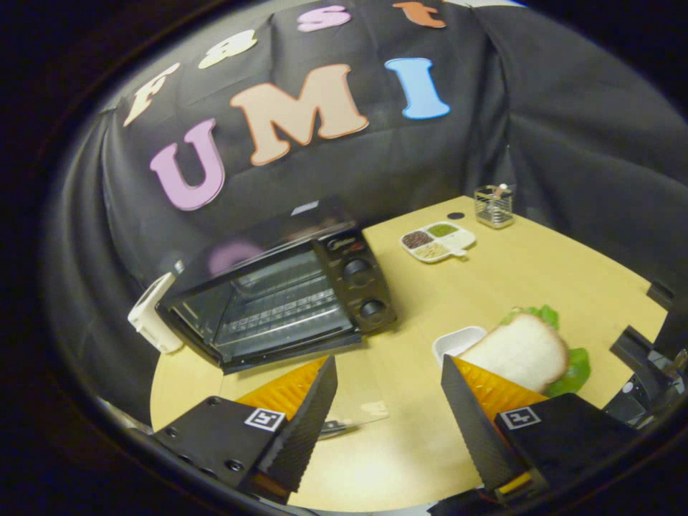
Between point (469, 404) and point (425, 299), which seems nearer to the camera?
point (469, 404)

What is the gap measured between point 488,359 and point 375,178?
25.31 inches

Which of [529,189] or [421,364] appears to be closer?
[421,364]

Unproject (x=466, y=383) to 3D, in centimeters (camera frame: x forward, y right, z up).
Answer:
(8.6, 5.6, -7.0)

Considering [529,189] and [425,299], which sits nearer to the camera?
[425,299]

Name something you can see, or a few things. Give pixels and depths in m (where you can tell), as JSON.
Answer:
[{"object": "clear square holder", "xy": [494, 206]}, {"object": "tabletop", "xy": [504, 279], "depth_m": 0.318}, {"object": "toaster oven", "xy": [282, 301]}, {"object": "small white divided dish", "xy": [438, 241], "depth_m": 0.479}, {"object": "small white tray", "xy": [454, 342], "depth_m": 0.231}]

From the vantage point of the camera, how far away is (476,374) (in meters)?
0.10

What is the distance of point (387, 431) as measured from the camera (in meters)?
0.18

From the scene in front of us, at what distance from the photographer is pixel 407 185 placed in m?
0.68

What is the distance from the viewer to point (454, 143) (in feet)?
2.02

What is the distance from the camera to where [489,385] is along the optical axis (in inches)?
3.20

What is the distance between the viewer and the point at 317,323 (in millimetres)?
332

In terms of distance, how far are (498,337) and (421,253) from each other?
0.34 metres

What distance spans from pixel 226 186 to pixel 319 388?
2.355ft

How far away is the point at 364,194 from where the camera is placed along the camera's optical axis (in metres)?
0.69

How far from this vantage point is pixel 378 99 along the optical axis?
54.1 centimetres

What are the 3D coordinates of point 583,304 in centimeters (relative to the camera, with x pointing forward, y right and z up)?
(19.1, 32.9, -7.4)

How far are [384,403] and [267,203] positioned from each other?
0.65 meters
